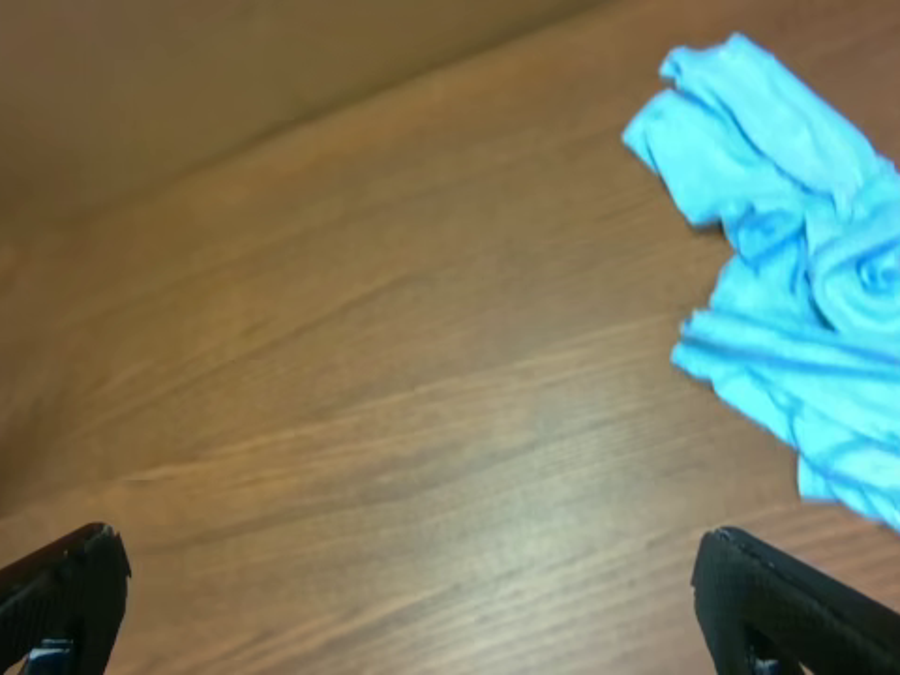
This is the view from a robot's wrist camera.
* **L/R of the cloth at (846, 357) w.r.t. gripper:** Right
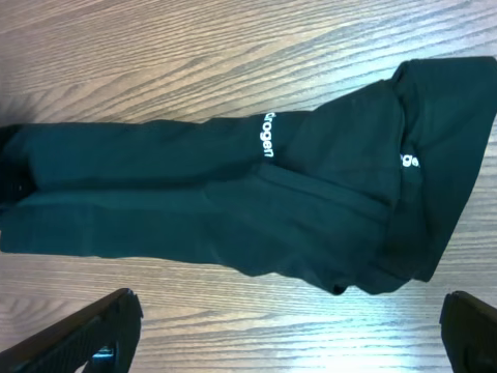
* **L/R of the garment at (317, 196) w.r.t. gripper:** Right
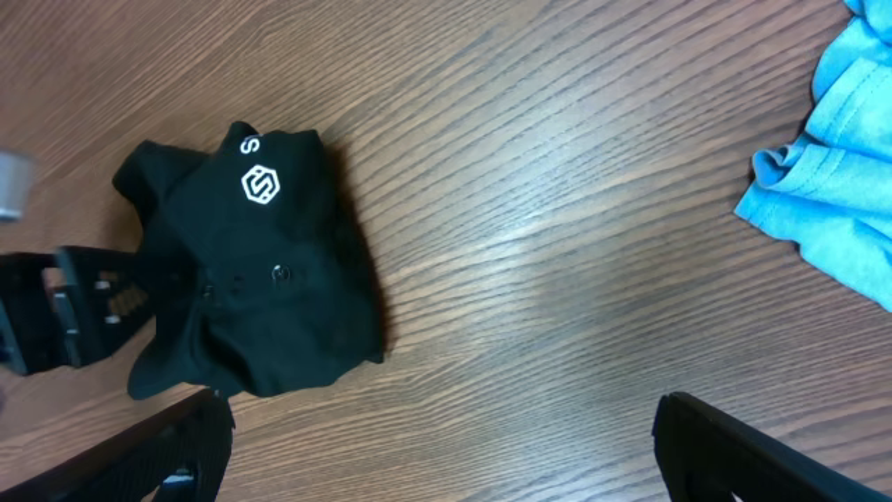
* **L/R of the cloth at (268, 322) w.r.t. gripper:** Left
